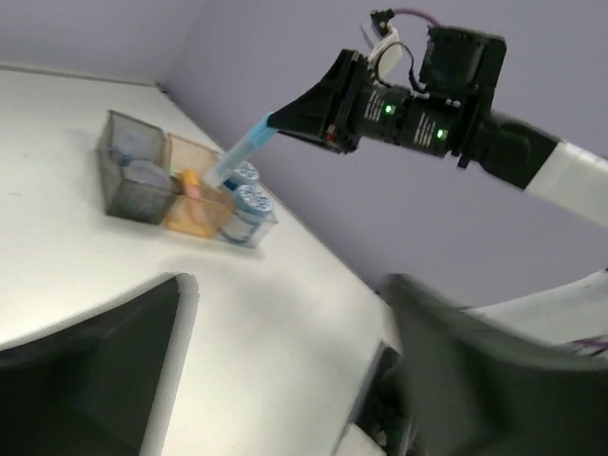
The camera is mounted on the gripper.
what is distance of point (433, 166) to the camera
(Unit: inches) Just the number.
29.7
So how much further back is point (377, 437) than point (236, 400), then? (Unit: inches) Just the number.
3.6
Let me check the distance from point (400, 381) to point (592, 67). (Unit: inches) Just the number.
22.1
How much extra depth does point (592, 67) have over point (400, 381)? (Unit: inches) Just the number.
3.2
